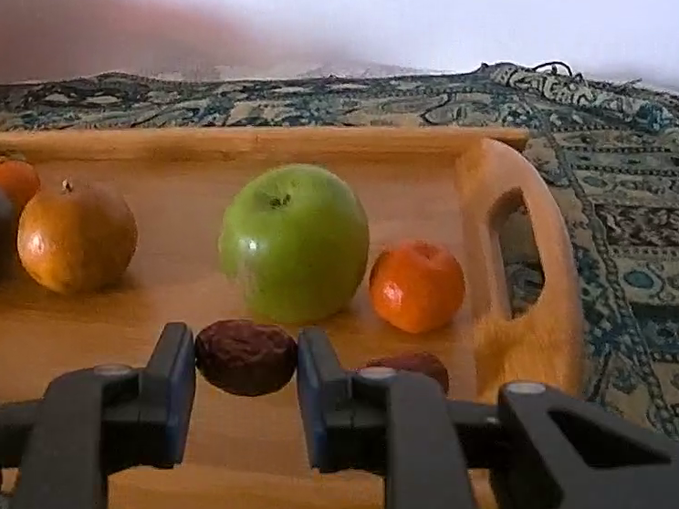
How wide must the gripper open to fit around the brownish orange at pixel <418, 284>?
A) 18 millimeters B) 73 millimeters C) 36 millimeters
C) 36 millimeters
